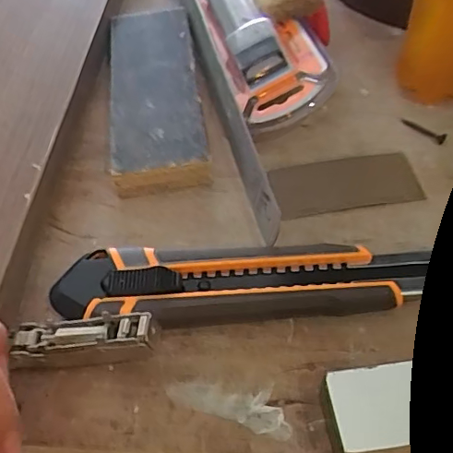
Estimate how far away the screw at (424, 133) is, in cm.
32.7
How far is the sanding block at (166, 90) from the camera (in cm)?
34.9
